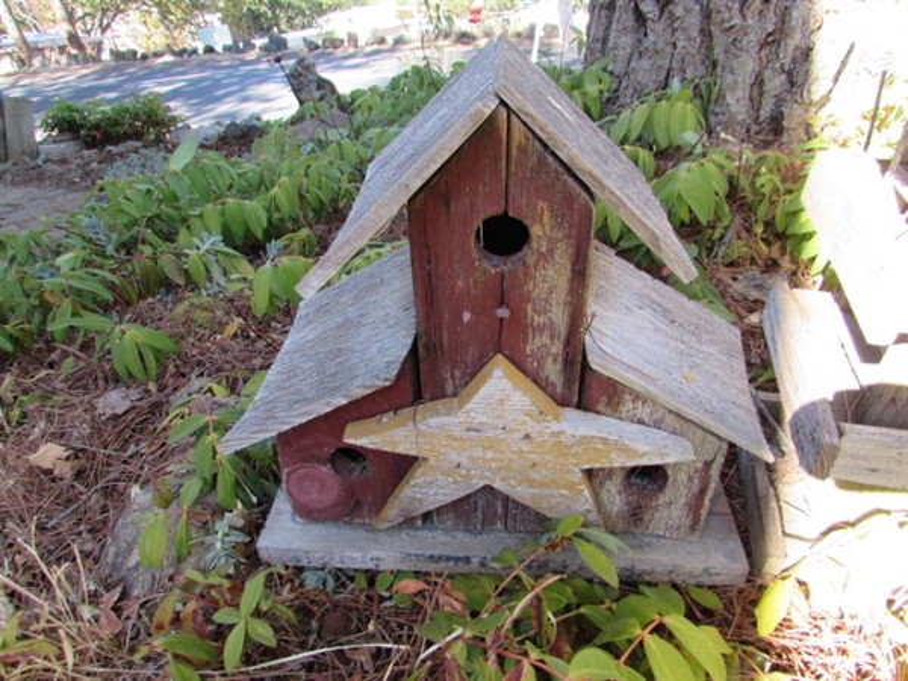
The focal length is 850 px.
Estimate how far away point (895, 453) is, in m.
0.52
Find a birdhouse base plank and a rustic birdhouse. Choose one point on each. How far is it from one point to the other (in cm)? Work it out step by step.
Birdhouse base plank: at (481, 548), depth ~ 58.6 cm
Rustic birdhouse: at (498, 348), depth ~ 51.4 cm
Difference in the image plane ~ 13.9 cm
Depth difference = 58.6 - 51.4 = 7.2 cm
Total distance = sqrt(difference in the image plane**2 + depth difference**2) = sqrt(13.9**2 + 7.2**2) = 15.7 cm
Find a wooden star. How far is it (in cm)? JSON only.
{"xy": [507, 447], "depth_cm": 53.5}
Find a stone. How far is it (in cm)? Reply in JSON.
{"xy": [129, 550], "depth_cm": 64.3}
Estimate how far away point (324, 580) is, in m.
0.60
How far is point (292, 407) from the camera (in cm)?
54.0
